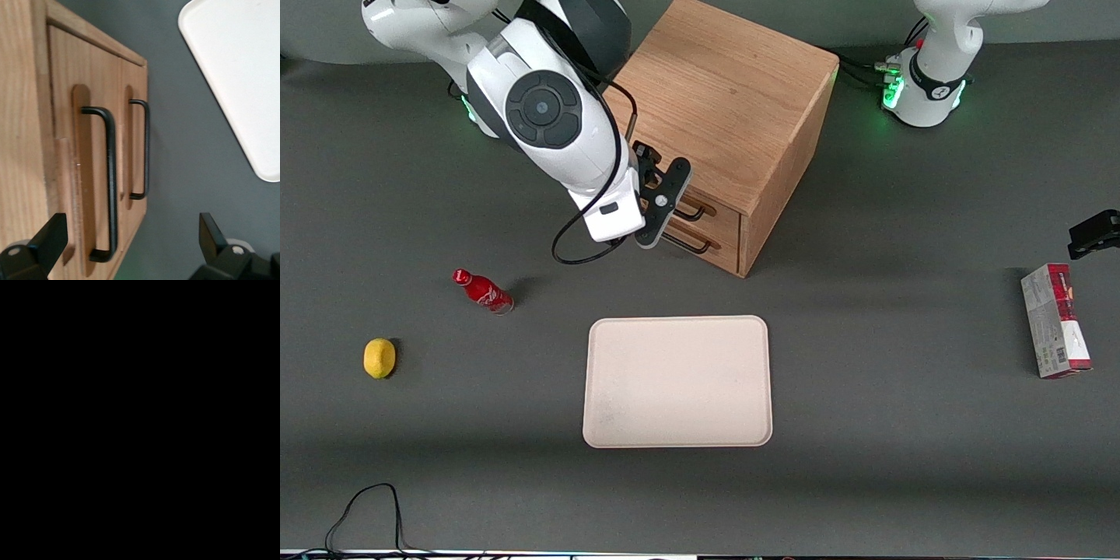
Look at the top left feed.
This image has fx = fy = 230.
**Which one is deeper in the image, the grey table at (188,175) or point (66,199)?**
grey table at (188,175)

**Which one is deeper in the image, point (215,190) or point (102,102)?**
point (215,190)

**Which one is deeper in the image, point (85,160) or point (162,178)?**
point (162,178)

